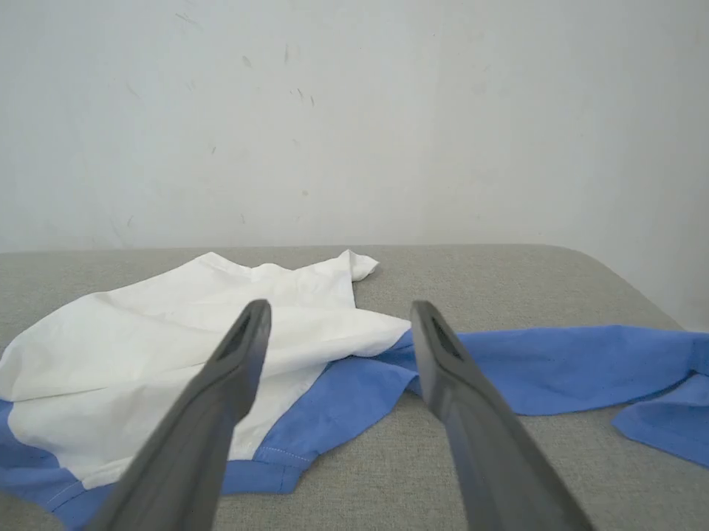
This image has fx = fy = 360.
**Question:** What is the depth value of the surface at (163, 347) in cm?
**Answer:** approx. 29.1 centimetres

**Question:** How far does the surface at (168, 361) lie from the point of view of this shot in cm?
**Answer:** approx. 28.3 centimetres

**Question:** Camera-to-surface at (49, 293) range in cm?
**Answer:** approx. 41.9 centimetres

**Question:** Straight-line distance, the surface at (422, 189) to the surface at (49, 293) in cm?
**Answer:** approx. 56.4 centimetres

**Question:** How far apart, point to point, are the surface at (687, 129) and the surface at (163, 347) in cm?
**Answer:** approx. 81.6 centimetres

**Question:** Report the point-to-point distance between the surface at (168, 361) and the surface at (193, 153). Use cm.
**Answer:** approx. 45.7 centimetres

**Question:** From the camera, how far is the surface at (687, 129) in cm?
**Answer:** approx. 58.9 centimetres

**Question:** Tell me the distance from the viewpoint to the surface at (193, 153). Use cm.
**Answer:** approx. 62.4 centimetres

